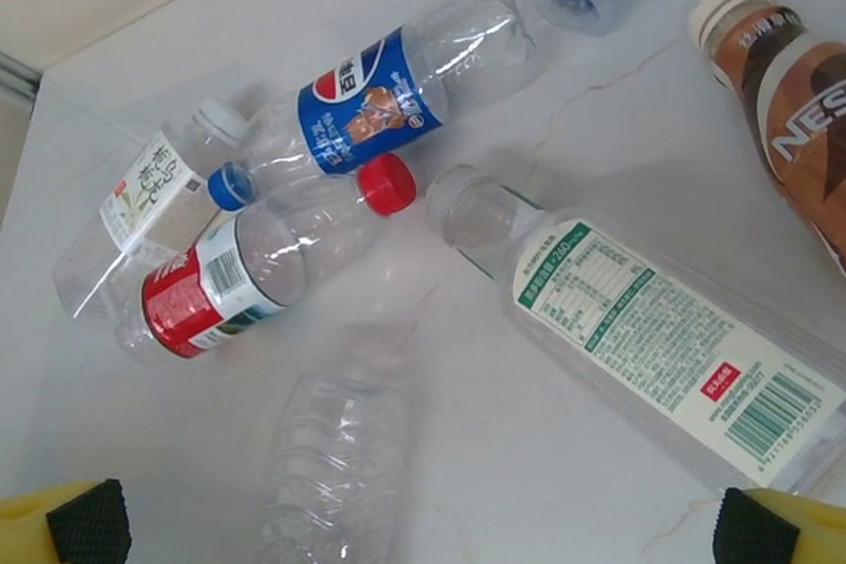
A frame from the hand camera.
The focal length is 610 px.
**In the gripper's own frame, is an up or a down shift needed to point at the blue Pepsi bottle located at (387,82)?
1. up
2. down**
1

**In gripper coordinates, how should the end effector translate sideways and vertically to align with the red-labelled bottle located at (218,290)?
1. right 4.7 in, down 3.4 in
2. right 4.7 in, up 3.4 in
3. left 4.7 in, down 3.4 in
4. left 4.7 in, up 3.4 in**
3

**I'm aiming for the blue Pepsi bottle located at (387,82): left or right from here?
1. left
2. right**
1

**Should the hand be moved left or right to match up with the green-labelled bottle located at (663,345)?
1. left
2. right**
2

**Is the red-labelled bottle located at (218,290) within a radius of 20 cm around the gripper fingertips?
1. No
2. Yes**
1

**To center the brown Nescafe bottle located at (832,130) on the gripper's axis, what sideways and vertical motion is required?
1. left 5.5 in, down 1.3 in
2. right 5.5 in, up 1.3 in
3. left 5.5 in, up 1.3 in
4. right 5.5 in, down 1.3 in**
2

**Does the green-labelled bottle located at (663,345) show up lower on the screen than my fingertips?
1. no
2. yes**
1

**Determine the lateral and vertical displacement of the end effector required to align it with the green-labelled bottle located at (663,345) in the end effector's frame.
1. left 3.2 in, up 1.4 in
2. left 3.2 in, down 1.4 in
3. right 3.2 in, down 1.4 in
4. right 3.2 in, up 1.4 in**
3

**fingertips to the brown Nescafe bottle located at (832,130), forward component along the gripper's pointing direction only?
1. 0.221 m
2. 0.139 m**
2

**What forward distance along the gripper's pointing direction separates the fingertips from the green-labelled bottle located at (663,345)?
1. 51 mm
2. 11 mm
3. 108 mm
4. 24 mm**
3

